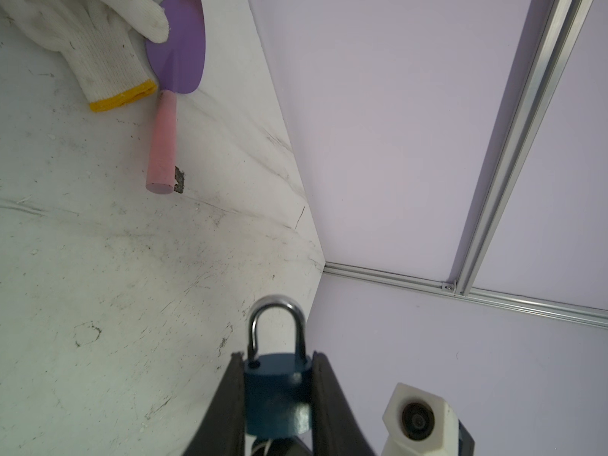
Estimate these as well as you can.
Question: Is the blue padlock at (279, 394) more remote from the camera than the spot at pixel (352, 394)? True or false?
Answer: false

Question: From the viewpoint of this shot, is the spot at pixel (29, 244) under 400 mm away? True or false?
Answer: true

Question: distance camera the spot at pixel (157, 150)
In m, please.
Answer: 0.24 m

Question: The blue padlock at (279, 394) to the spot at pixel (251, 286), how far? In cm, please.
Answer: 40 cm

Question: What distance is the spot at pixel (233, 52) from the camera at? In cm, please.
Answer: 36 cm

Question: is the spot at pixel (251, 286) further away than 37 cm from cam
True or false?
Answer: true

